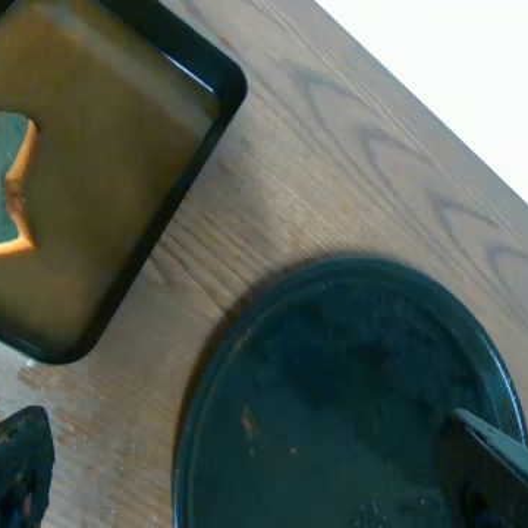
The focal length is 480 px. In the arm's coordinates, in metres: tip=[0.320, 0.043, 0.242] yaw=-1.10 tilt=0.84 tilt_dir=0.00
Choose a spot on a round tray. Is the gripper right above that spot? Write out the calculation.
Round tray: at (355, 354)
Where the gripper would land: (68, 404)
Offset right in the image ≈ 0.233 m
Offset up in the image ≈ 0.043 m
Image right, in the arm's axes = (cos(yaw), sin(yaw)) = (cos(-1.10), sin(-1.10)) = (0.454, -0.891)
Image up, in the arm's axes = (-sin(yaw), cos(yaw)) = (0.891, 0.454)
Move = offset right · image right + offset up · image up = 0.233 · (0.454, -0.891) + 0.043 · (0.891, 0.454) = (0.144, -0.188) m
New position = tip + move = (0.320, 0.043) + (0.144, -0.188) = (0.464, -0.145) m
Distance to move = √(0.144² + (-0.188)²) = 0.237 m
Lined up (within 0.02 m)? 0.237 ≥ 0.02, so no
